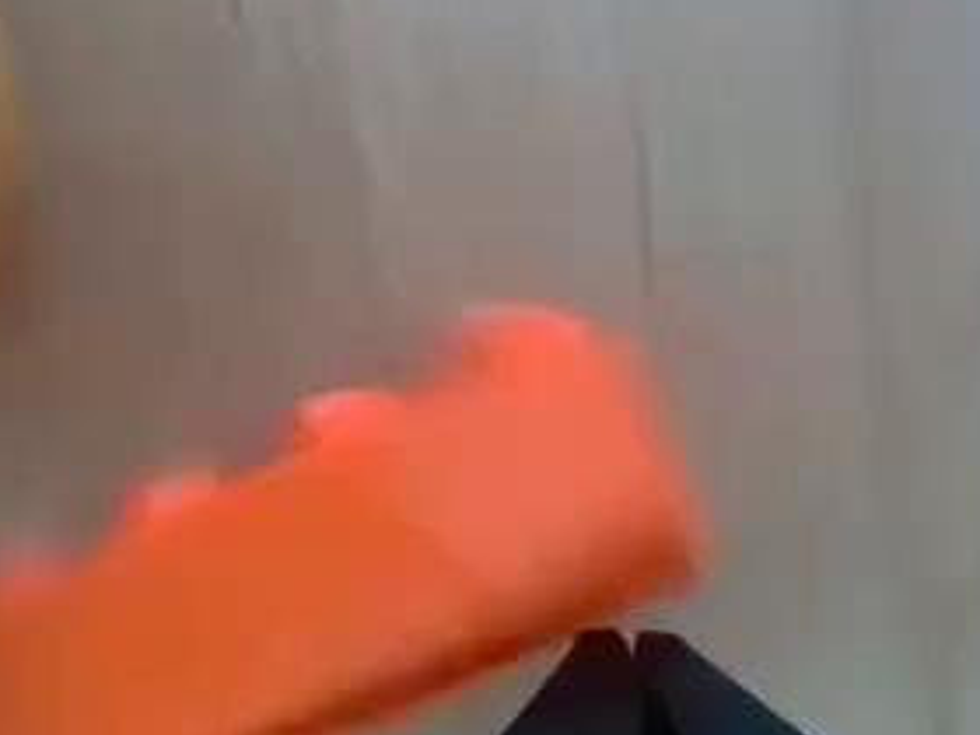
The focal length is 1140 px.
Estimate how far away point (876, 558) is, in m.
0.12
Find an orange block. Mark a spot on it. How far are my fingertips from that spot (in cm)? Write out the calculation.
Where the fingertips would meet: pixel (633, 691), depth: about 11.0 cm
Orange block: pixel (302, 589), depth: about 9.9 cm
Ahead = object depth - fingertip depth = 9.9 - 11.0 = -1.1 cm
Right of the fingertips: about -3.0 cm
Down from the fingertips: about -1.1 cm
Straight-line distance = sqrt(ahead^2 + right^2 + down^2) = sqrt((-1.1)^2 + (-3.0)^2 + (-1.1)^2) = 3.4 cm
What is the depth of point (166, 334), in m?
0.12
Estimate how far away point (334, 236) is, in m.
0.12
